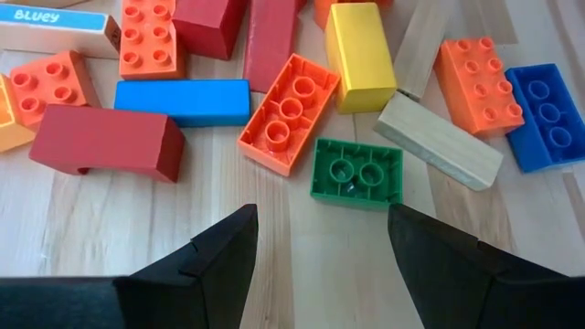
- Width across the green brick at (357, 172), please.
- Looks like 33 millimetres.
- Longest visible extent of the green brick at (357, 172)?
- Somewhere around 47 millimetres.
- How far from the camera would you say the green brick at (357, 172) is?
- That's 159 millimetres.
